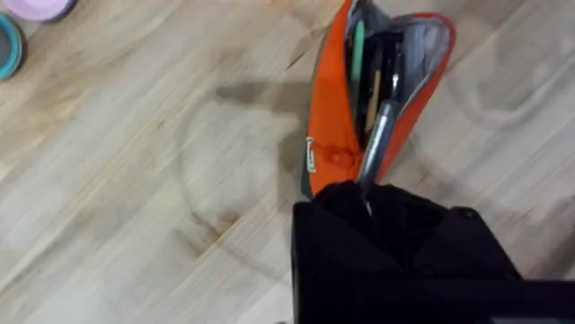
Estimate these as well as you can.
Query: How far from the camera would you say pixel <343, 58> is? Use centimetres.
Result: 28.9
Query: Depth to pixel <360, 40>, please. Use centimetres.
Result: 34.7
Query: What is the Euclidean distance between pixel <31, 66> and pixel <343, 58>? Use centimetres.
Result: 35.7
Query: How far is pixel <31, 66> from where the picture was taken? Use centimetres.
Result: 37.9
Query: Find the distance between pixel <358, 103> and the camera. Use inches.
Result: 14.1
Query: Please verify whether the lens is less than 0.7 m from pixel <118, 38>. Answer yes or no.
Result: Yes.
